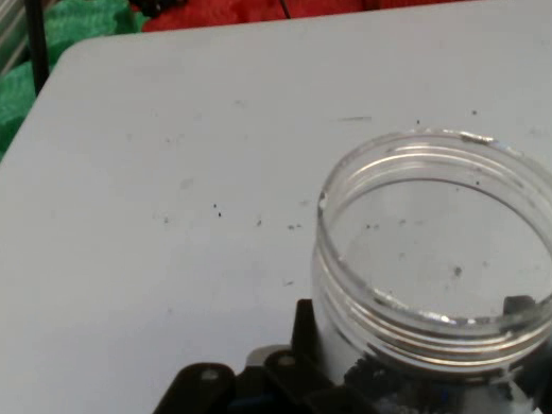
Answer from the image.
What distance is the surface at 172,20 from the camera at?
Estimated at 80.3 centimetres.
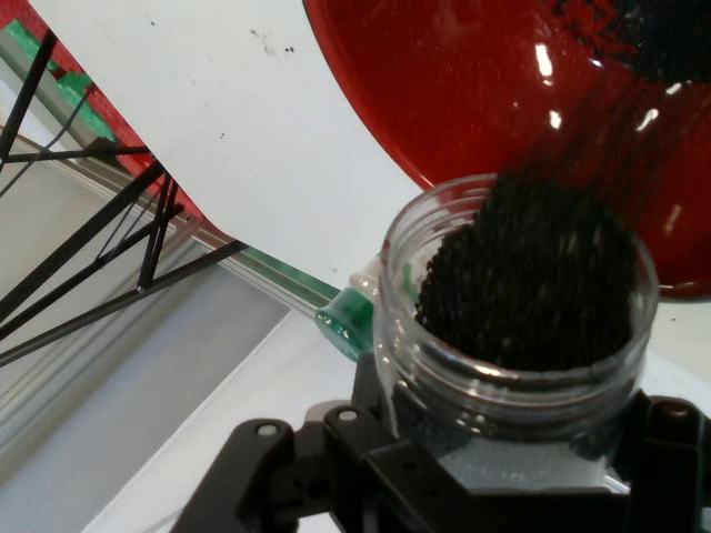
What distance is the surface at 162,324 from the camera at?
Estimated at 118.6 centimetres.
